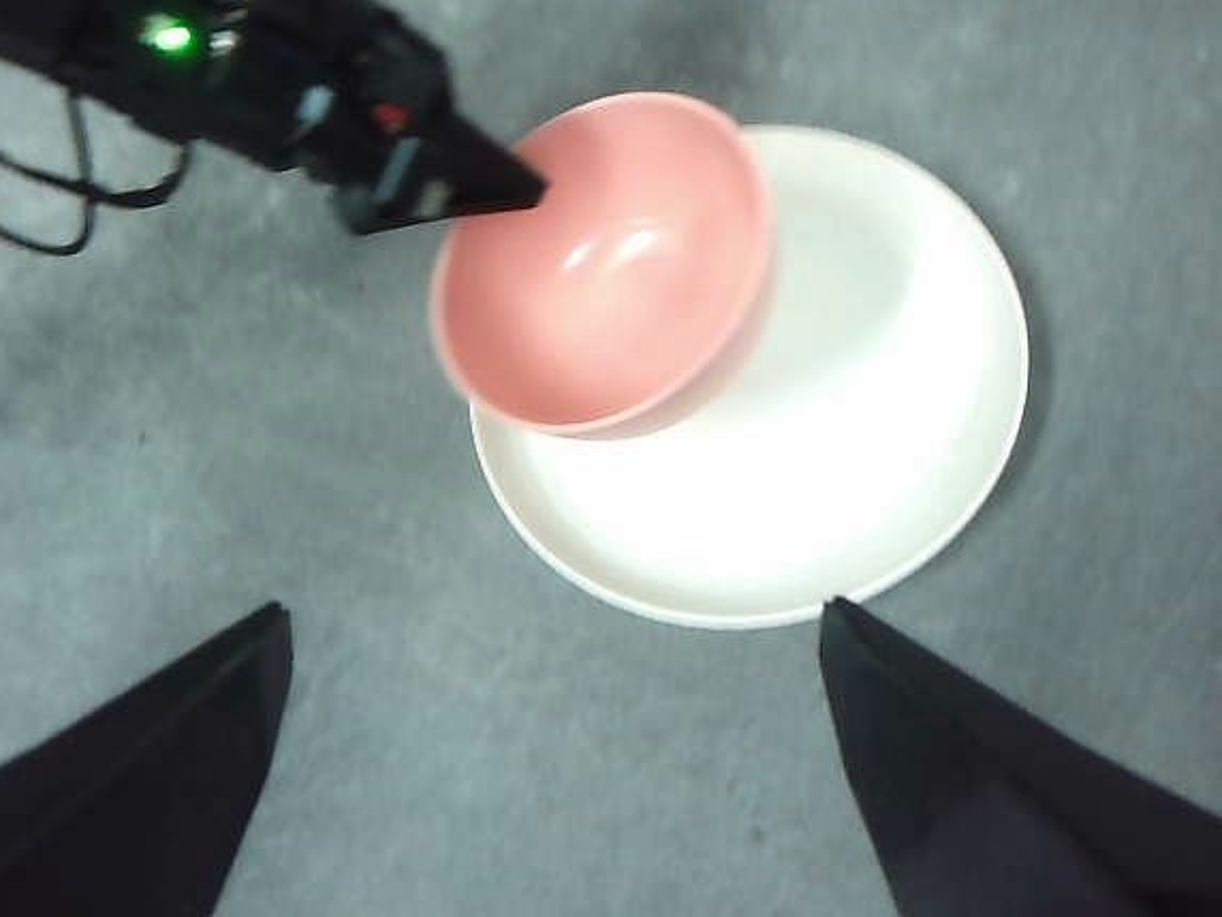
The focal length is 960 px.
Before the grasp: does the bowl at column 592, row 313 fit within a 0.3 meters grip aperture? (Y/N)
Y.
Find the real distance, not the image one, between the bowl at column 592, row 313 and the plate at column 859, row 441.
0.109 meters.
Report the depth value at the plate at column 859, row 441.
0.351 meters.
